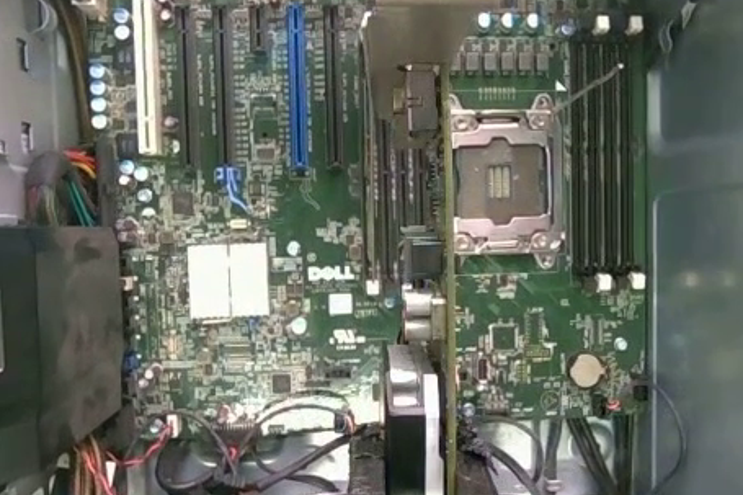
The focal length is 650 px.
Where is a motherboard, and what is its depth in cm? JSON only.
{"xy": [235, 134], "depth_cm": 36.4}
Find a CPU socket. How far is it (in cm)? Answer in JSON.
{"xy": [508, 151], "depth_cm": 37.6}
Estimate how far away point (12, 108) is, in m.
0.28
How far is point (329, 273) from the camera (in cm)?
37.2
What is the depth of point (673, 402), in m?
0.36
